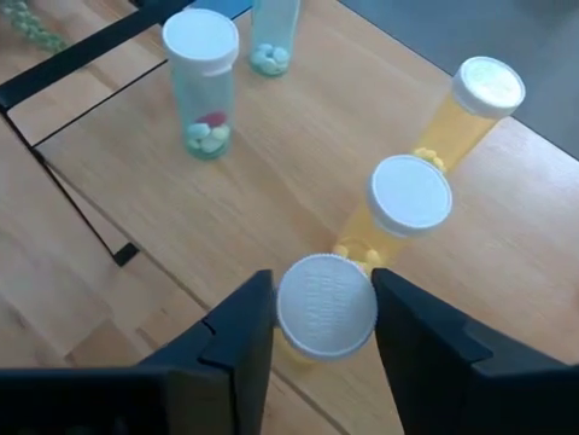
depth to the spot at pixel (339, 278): 10.0 centimetres.
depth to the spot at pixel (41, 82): 15.3 centimetres.
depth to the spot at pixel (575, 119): 175.2 centimetres.
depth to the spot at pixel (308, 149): 19.9 centimetres.
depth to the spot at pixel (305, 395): 14.9 centimetres.
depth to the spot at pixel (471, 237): 19.0 centimetres.
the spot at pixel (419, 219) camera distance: 11.7 centimetres.
